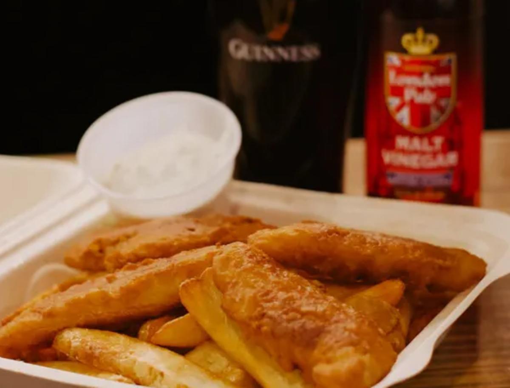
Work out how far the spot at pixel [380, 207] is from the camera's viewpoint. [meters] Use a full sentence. In camera coordinates, the spot at pixel [380, 207] has a depth of 0.565 meters.
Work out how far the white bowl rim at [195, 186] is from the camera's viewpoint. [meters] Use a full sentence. In camera coordinates, the white bowl rim at [195, 186] has a depth of 0.563 meters.
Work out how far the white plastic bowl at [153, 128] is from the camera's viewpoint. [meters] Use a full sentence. In camera coordinates, the white plastic bowl at [153, 128] has a depth of 0.620 meters.
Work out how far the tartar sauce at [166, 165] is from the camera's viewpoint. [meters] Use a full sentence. In camera coordinates, the tartar sauce at [166, 165] has a depth of 0.583 meters.
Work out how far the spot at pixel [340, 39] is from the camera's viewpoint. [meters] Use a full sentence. In camera coordinates, the spot at pixel [340, 39] has a depth of 0.597 meters.
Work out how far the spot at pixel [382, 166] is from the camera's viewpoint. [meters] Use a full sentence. In camera coordinates, the spot at pixel [382, 166] has a depth of 0.596 meters.
